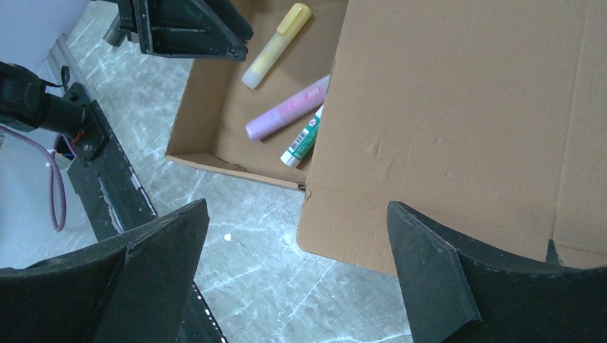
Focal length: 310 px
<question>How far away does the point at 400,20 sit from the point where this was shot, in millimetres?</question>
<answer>264</answer>
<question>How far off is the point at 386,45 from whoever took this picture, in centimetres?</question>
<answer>26.4</answer>
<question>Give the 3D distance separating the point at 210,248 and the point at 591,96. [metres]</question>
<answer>0.386</answer>
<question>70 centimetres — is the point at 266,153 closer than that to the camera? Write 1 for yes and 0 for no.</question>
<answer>1</answer>
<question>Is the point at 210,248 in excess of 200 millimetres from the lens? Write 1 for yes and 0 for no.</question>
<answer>1</answer>
